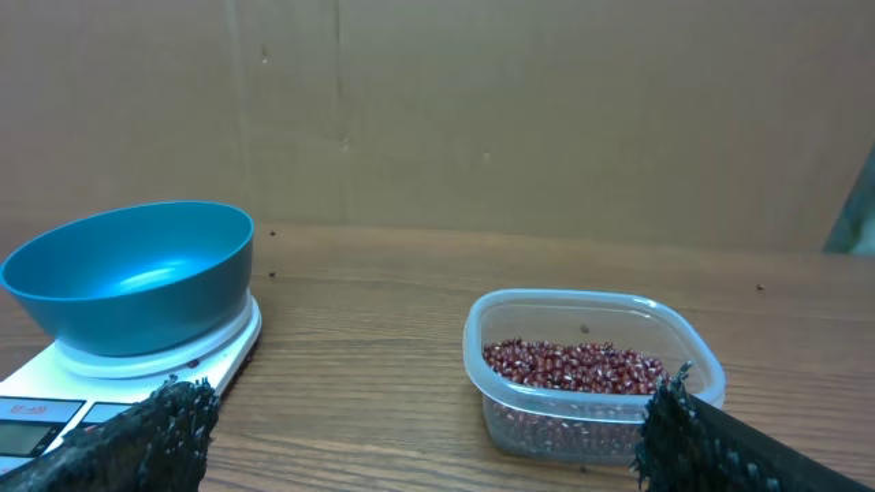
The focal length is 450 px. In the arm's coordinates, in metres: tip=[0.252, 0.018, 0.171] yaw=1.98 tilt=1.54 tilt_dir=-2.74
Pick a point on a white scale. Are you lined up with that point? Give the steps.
White scale: pixel (74, 387)
Where the gripper would land, going straight down: below the image
Offset right in the image ≈ -0.252 m
Offset up in the image ≈ 0.165 m
Image right, in the arm's axes = (cos(yaw), sin(yaw)) = (cos(1.98), sin(1.98)) = (-0.398, 0.917)
Image up, in the arm's axes = (-sin(yaw), cos(yaw)) = (-0.917, -0.398)
Move = offset right · image right + offset up · image up = -0.252 · (-0.398, 0.917) + 0.165 · (-0.917, -0.398) = (-0.051, -0.297) m
New position = tip + move = (0.252, 0.018) + (-0.051, -0.297) = (0.201, -0.279) m
Length of the move = √((-0.051)² + (-0.297)²) = 0.301 m
Lined up (within 0.02 m)? 0.301 ≥ 0.02, so no
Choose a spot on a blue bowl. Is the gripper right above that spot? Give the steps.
Blue bowl: pixel (129, 279)
Where the gripper would land, going straight down: below the image
Offset right in the image ≈ -0.274 m
Offset up in the image ≈ 0.273 m
Image right, in the arm's axes = (cos(yaw), sin(yaw)) = (cos(1.98), sin(1.98)) = (-0.398, 0.917)
Image up, in the arm's axes = (-sin(yaw), cos(yaw)) = (-0.917, -0.398)
Move = offset right · image right + offset up · image up = -0.274 · (-0.398, 0.917) + 0.273 · (-0.917, -0.398) = (-0.141, -0.360) m
New position = tip + move = (0.252, 0.018) + (-0.141, -0.360) = (0.111, -0.342) m
Length of the move = √((-0.141)² + (-0.360)²) = 0.387 m
Lined up (within 0.02 m)? 0.387 ≥ 0.02, so no
